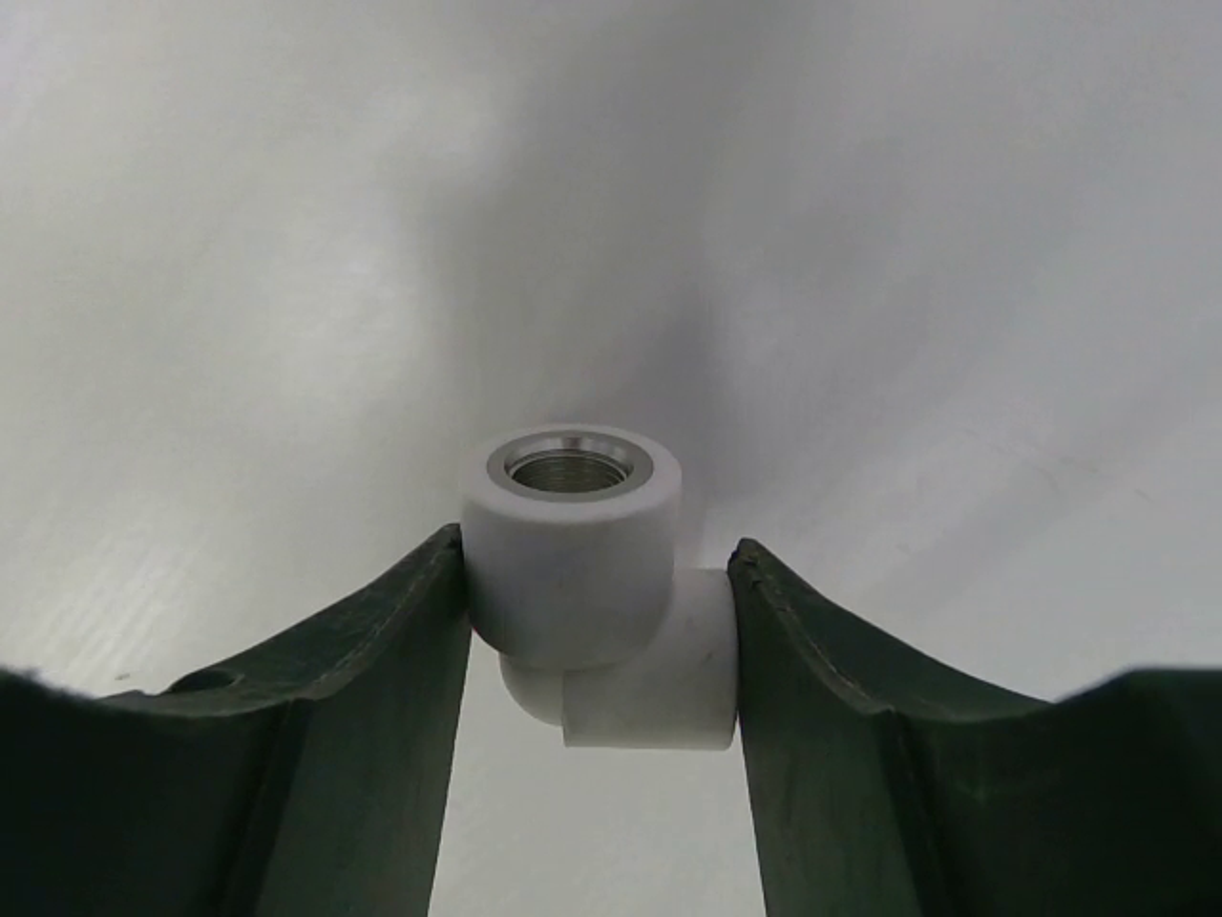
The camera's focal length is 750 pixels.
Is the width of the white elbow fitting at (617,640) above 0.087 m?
nope
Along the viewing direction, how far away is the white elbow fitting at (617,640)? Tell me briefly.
0.121 m.
